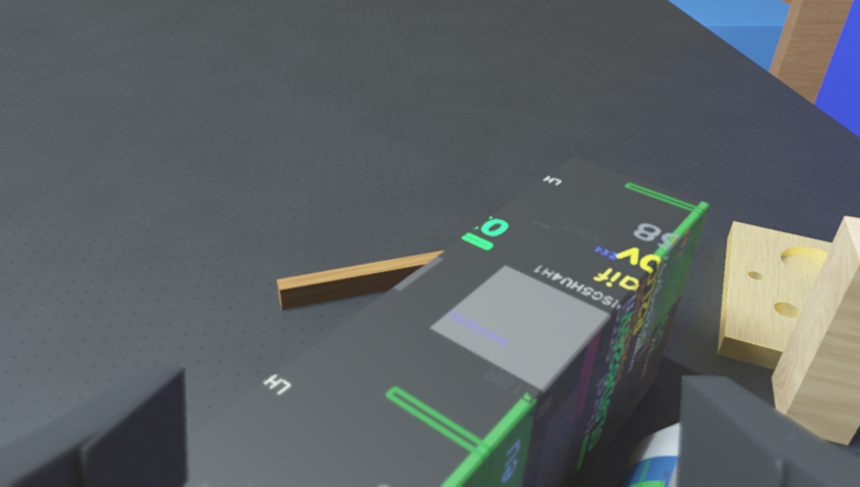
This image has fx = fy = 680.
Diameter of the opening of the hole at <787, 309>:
13 mm
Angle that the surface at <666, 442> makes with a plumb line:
51 degrees
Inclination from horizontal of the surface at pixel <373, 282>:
90 degrees
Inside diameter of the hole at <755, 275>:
8 mm
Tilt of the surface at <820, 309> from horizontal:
90 degrees
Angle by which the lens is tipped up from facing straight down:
55 degrees
